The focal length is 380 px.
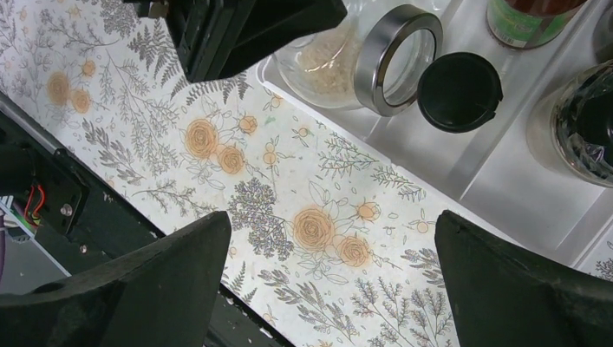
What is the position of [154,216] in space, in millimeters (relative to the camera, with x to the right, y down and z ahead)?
(-163, 47, 418)

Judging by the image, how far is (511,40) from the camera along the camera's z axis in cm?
23.9

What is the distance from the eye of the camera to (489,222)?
0.912 feet

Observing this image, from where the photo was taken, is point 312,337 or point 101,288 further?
point 312,337

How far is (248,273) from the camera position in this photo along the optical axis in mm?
376

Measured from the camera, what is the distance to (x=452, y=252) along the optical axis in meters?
0.123

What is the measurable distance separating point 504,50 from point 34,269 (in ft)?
1.939

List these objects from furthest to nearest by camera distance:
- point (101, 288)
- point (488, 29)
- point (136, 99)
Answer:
point (136, 99) > point (488, 29) > point (101, 288)

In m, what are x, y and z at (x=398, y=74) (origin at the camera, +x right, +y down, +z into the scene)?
(0.059, -0.064, 0.236)

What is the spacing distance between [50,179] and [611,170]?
1.775 ft

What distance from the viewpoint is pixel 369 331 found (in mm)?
329

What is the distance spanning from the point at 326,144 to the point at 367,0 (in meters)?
0.122

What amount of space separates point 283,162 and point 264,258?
95 mm

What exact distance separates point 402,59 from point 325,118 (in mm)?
76

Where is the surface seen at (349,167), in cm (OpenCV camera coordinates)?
(3.8, -0.5, 32.4)

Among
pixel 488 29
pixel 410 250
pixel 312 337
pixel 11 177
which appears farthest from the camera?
pixel 11 177

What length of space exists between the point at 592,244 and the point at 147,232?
1.335 ft

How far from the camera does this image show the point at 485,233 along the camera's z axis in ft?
0.354

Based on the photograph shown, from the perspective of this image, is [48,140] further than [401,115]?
Yes

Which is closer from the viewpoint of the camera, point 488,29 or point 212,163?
point 488,29

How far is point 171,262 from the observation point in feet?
0.327

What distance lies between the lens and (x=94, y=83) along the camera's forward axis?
439 millimetres

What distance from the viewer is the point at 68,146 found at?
466 millimetres
